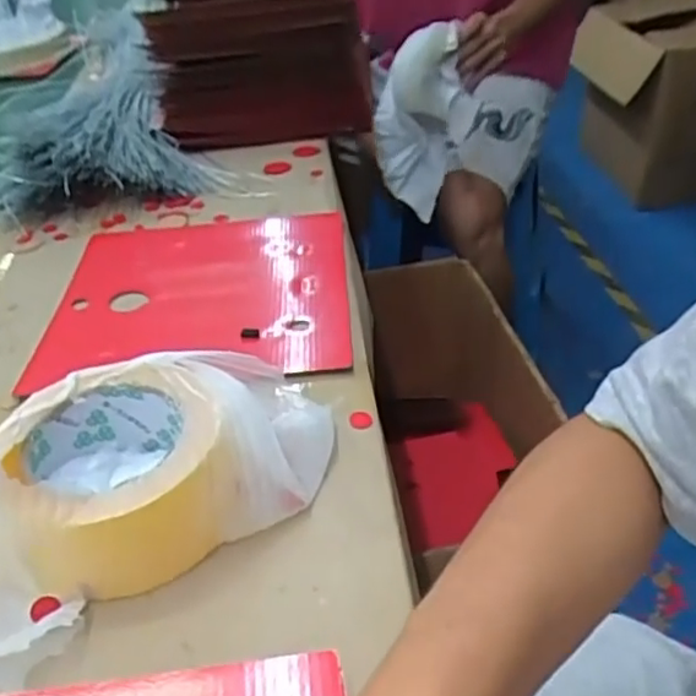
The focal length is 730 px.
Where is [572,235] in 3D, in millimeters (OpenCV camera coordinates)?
(625, -312, 2049)

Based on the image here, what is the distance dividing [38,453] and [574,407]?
1.272 metres

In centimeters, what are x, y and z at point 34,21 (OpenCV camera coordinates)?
(-52.3, -54.5, 122.2)

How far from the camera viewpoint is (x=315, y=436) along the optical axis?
403mm

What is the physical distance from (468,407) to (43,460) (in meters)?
0.784

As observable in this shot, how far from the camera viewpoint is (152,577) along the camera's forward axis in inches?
13.84

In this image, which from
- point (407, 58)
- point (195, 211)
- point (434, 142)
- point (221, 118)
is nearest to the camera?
point (195, 211)

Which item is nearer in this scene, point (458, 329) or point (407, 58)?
point (407, 58)

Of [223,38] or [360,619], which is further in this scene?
[223,38]

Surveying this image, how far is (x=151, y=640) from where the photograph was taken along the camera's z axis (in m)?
0.329

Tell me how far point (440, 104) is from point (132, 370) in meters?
0.882

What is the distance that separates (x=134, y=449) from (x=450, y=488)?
1.893 ft

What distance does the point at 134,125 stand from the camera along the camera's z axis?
0.735 metres

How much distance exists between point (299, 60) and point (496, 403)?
0.728m

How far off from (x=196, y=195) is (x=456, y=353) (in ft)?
2.117

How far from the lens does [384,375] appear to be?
122.1 centimetres

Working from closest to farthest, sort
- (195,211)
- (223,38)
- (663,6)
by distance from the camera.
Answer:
(195,211) < (223,38) < (663,6)

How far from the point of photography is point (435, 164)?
119.7 cm

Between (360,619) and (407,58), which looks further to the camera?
(407,58)

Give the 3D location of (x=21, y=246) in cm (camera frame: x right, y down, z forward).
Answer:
(-29.4, -9.1, 65.5)

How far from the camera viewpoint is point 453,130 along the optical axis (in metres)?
1.135

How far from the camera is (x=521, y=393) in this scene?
1.309m

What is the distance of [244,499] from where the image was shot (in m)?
0.368
